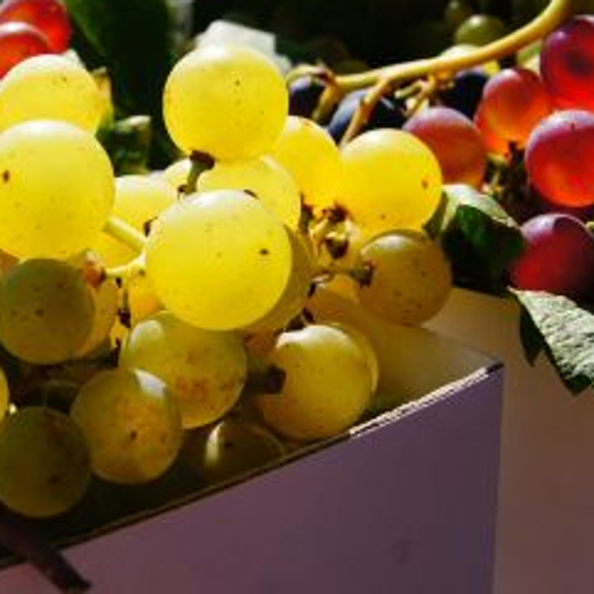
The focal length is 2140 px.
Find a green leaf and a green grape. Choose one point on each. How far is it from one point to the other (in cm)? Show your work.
Green leaf: at (94, 6), depth: about 48.9 cm
Green grape: at (218, 260), depth: about 31.5 cm
Difference in the image plane: about 5.4 cm
Depth difference = 48.9 - 31.5 = 17.4 cm
Total distance = sqrt(difference in the image plane^2 + depth difference^2) = sqrt(5.4^2 + 17.4^2) = 18.2 cm
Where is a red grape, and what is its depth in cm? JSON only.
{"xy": [575, 158], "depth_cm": 38.7}
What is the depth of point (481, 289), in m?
0.390
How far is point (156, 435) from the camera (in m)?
0.308
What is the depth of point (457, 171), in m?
0.409
